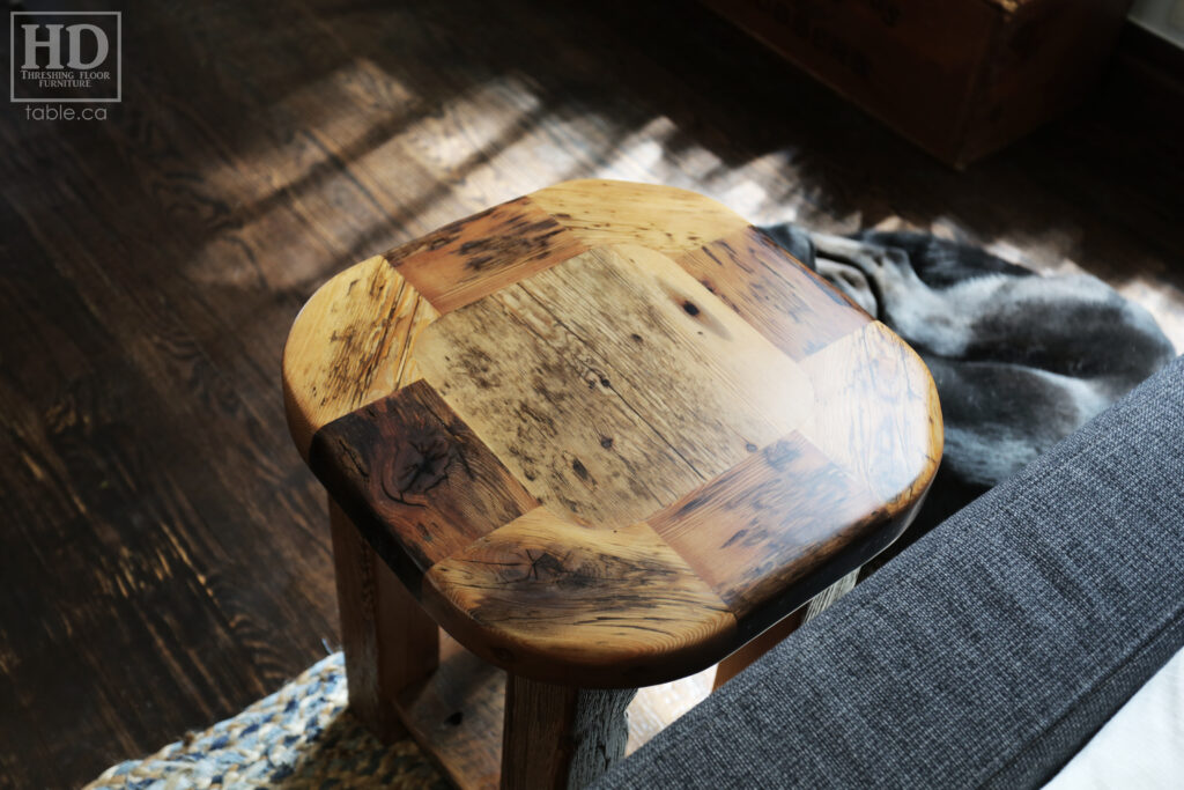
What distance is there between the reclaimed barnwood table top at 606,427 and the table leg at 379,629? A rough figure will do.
1 ft
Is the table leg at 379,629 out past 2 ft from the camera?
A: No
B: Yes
B: Yes
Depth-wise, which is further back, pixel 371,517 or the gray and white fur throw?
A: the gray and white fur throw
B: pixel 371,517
A: the gray and white fur throw
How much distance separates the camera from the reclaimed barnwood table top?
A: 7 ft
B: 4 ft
B: 4 ft
